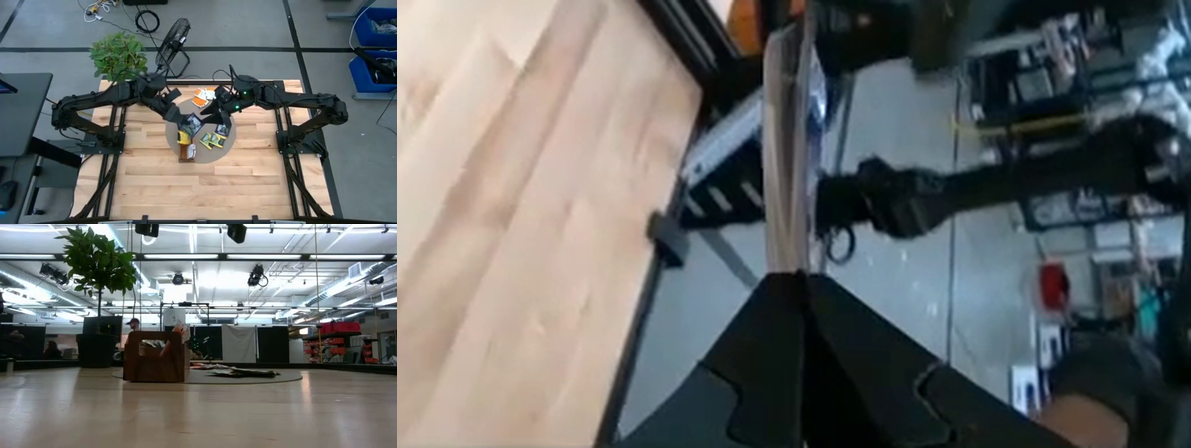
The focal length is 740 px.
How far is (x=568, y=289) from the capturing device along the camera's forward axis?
0.544 m

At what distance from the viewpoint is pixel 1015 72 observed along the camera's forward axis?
5888mm

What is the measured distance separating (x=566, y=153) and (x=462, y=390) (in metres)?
0.197

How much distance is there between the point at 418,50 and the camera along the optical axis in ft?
1.460

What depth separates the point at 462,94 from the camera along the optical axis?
474 millimetres

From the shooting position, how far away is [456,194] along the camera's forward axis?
1.514ft

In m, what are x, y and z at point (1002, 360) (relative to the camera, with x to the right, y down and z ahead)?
(1.457, 0.955, 5.388)

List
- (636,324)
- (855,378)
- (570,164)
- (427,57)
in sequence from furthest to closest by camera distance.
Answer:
(636,324) > (570,164) > (427,57) > (855,378)

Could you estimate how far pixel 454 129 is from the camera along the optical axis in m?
0.465

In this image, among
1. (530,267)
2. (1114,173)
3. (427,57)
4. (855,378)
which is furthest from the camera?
(1114,173)

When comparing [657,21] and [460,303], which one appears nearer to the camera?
[460,303]

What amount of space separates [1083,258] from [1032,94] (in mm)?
1344

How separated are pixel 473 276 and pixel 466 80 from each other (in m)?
0.132

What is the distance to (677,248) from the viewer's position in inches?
26.15

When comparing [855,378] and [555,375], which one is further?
[555,375]

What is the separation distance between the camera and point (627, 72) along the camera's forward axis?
2.117 ft

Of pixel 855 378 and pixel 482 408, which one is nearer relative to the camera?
pixel 855 378

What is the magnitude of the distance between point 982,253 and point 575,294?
16.277ft

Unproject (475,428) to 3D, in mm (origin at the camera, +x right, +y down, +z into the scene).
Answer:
(-202, 129, 456)

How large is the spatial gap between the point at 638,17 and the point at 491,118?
22.4 cm

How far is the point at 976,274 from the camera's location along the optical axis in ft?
16.915

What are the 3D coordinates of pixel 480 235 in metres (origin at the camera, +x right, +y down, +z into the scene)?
(-0.210, 0.008, 0.475)

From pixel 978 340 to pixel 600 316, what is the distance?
4.584 metres
